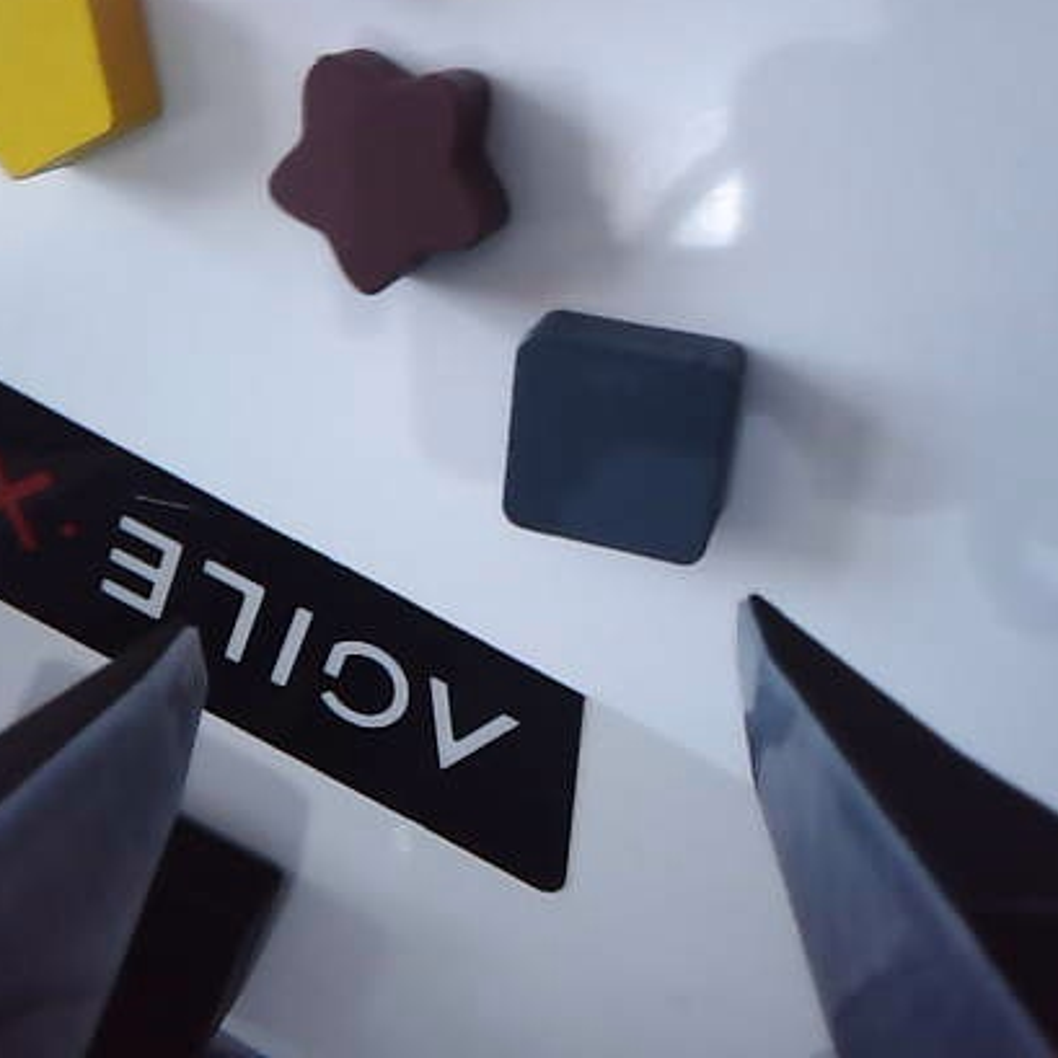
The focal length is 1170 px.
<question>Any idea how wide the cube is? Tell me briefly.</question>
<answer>The true width of the cube is 3.2 cm.</answer>
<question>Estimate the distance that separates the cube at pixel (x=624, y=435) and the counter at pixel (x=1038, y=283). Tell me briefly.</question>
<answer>Straight-line distance, the cube to the counter: 5.7 cm.</answer>
